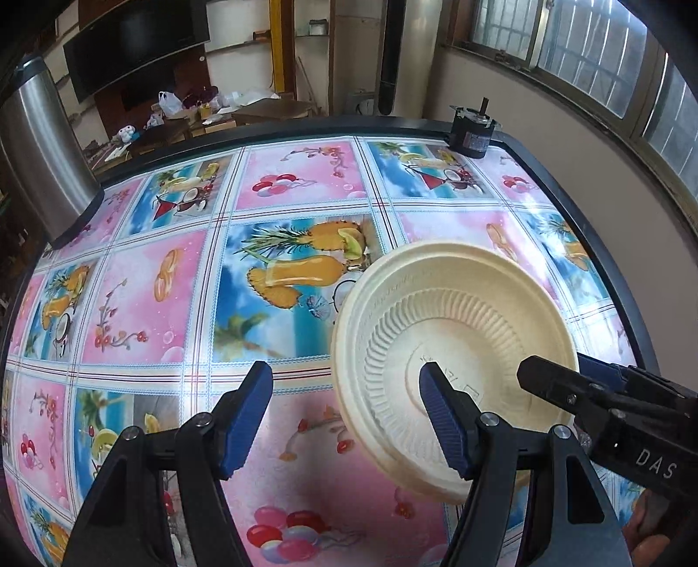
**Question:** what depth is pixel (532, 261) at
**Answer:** 207 mm

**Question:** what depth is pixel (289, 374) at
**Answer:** 153 mm

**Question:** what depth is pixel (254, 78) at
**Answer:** 1395 mm

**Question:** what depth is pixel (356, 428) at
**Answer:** 95 mm

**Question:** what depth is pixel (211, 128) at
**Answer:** 1268 mm

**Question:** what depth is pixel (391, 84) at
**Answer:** 1283 mm

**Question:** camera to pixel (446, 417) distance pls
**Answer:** 82 mm

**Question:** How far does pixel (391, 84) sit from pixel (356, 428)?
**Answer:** 1835 mm

